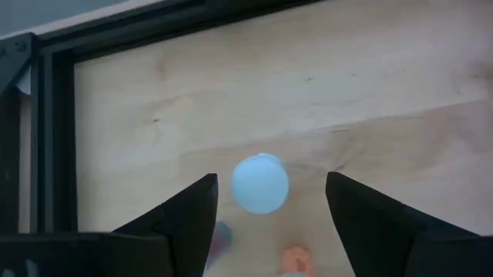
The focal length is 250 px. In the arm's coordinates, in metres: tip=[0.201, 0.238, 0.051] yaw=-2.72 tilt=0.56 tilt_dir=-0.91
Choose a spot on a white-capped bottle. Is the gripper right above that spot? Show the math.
White-capped bottle: pixel (261, 183)
Going straight down, the gripper lands at: (272, 184)
Offset right in the picture ≈ -0.004 m
Offset up in the picture ≈ 0.001 m
Picture right, in the arm's axes = (cos(yaw), sin(yaw)) = (cos(-2.72), sin(-2.72)) = (-0.912, -0.409)
Picture up, in the arm's axes = (-sin(yaw), cos(yaw)) = (0.409, -0.912)
Move = offset right * picture right + offset up * picture up = -0.004 * (-0.912, -0.409) + 0.001 * (0.409, -0.912) = (0.004, 0.001) m
New position = tip + move = (0.201, 0.238) + (0.004, 0.001) = (0.205, 0.239) m
Length of the move = sqrt(0.004^2 + 0.001^2) = 0.004 m
Lined up (within 0.02 m)? 0.004 < 0.02, so yes
